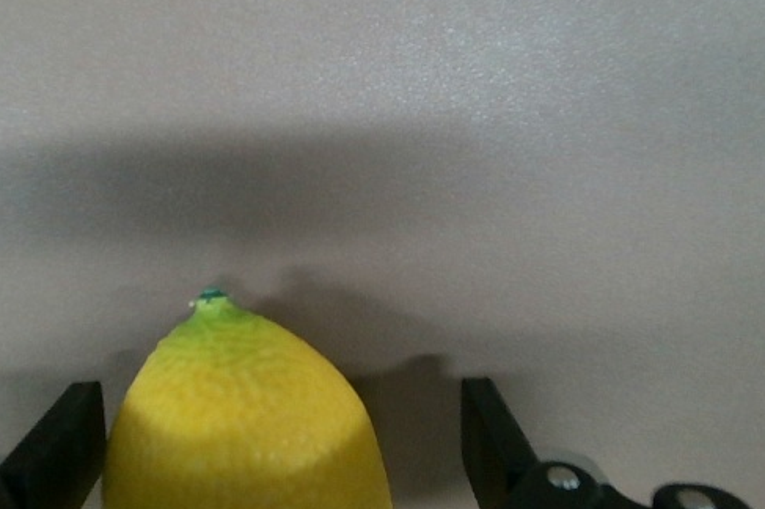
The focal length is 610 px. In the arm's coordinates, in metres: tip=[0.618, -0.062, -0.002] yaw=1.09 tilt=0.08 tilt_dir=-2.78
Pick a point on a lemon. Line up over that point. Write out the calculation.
Lemon: at (242, 440)
Going straight down, the gripper lands at: (284, 388)
Gap right in the picture ≈ -0.002 m
Gap up in the picture ≈ 0.010 m, ignoring height (the point only appears below the landing spot because of the viewpoint)
Picture right, in the arm's axes = (cos(yaw), sin(yaw)) = (cos(1.09), sin(1.09)) = (0.462, 0.887)
Picture up, in the arm's axes = (-sin(yaw), cos(yaw)) = (-0.887, 0.462)
Move = gap right × picture right + gap up × picture up = -0.002 × (0.462, 0.887) + 0.010 × (-0.887, 0.462) = (-0.010, 0.003) m
New position = tip + move = (0.618, -0.062) + (-0.010, 0.003) = (0.608, -0.059) m
Length of the move = √((-0.010)² + 0.003²) = 0.010 m
Lined up before the move (within 0.02 m)? 0.010 < 0.02, so yes
